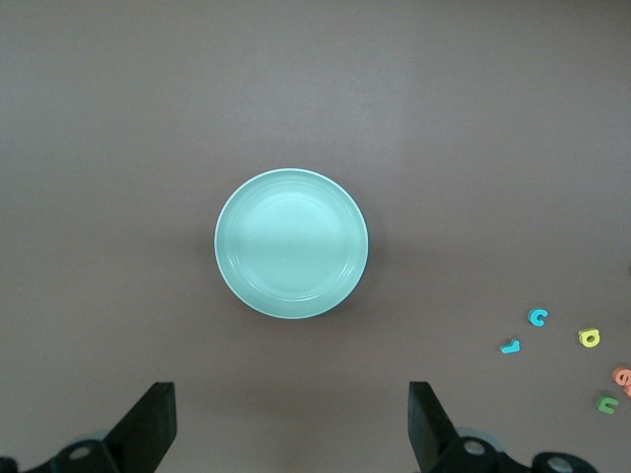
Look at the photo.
What is the depth value of the point at x=543, y=336?
Answer:
Around 55.4 centimetres.
Say the depth of the point at x=107, y=36.
Answer:
Around 49.4 centimetres.
How far is the point at x=96, y=279 from where the picture was taken?
Answer:
Around 55.0 centimetres.
